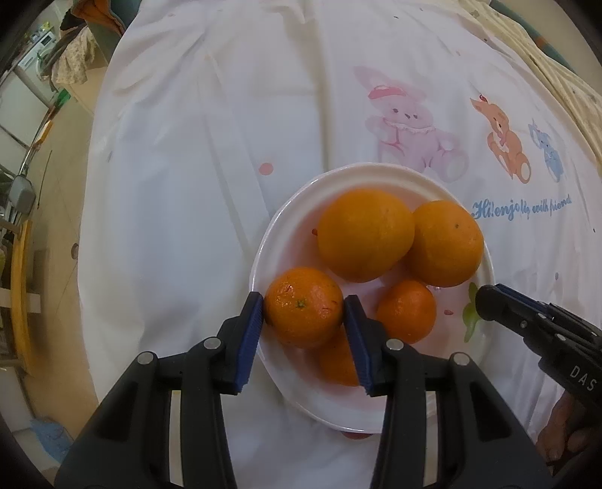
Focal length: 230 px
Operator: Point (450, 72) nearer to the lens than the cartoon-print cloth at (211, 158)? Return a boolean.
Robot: false
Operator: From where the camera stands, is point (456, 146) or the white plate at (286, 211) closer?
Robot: I'd say the white plate at (286, 211).
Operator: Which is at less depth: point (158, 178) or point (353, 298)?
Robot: That would be point (353, 298).
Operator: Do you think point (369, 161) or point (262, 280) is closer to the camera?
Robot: That's point (262, 280).
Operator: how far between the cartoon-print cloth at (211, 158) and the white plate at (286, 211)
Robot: roughly 77 millimeters
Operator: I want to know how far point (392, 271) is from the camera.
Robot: Around 161 millimeters.
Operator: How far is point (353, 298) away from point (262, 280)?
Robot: Somewhere around 56 millimeters.
